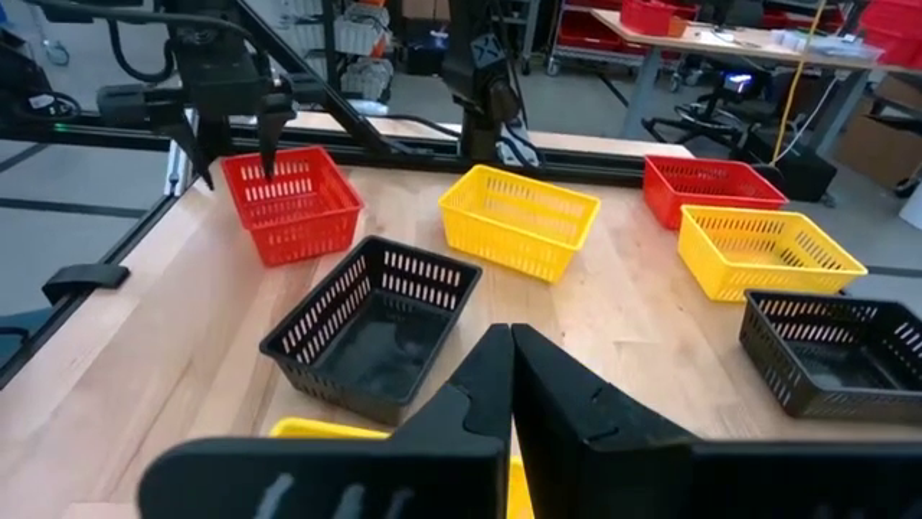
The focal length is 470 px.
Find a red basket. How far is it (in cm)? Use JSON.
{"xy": [673, 192], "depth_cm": 55.0}
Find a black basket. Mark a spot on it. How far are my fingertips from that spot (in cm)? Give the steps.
Where the fingertips would meet: at (509, 341), depth ≈ 10.9 cm
Black basket: at (353, 345), depth ≈ 38.2 cm
Forward = object depth - fingertip depth = 38.2 - 10.9 = 27.3 cm
Right of the fingertips ≈ -10.1 cm
Down from the fingertips ≈ 5.0 cm
Distance = sqrt(forward^2 + right^2 + down^2) = sqrt(27.3^2 + (-10.1)^2 + 5.0^2) = 29.5 cm
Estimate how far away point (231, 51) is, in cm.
36.1
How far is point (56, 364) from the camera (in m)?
0.34
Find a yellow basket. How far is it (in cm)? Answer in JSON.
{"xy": [504, 201], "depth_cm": 55.8}
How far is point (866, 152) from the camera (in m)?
2.99
